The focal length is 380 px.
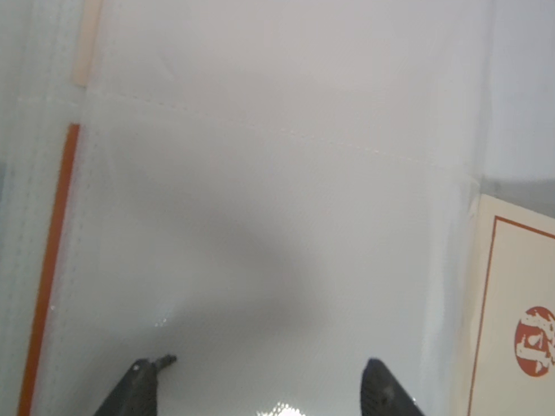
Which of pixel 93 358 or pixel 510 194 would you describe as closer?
pixel 93 358

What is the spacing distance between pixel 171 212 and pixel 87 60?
1.82 inches

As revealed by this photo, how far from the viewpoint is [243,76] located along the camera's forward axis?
112 mm

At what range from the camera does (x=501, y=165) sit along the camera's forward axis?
0.185 m

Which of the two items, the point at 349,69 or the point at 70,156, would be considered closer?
the point at 70,156

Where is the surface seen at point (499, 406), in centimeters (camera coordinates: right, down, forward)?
(9.2, 7.7, 18.0)

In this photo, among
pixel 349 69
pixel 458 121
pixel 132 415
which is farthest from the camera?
pixel 458 121

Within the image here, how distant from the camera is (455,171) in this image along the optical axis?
160 mm

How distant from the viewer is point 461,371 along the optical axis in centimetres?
17.5

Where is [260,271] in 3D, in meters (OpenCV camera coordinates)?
(-0.006, 0.019, 0.127)

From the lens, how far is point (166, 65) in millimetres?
102

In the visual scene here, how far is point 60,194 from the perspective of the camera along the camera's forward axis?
9.8cm

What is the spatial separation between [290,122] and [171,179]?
4.1 centimetres

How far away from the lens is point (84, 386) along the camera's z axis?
4.16 inches

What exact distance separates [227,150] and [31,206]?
0.182ft

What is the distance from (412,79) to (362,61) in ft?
0.076

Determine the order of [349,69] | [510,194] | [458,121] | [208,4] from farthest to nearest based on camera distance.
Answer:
[510,194], [458,121], [349,69], [208,4]

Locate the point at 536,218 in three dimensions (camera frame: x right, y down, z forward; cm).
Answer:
(11.2, 0.3, 17.9)

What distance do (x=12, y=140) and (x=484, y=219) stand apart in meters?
0.171

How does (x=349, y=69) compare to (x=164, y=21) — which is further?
(x=349, y=69)

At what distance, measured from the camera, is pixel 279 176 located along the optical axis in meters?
0.121

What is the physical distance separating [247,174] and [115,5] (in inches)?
2.31

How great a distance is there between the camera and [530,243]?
0.588ft
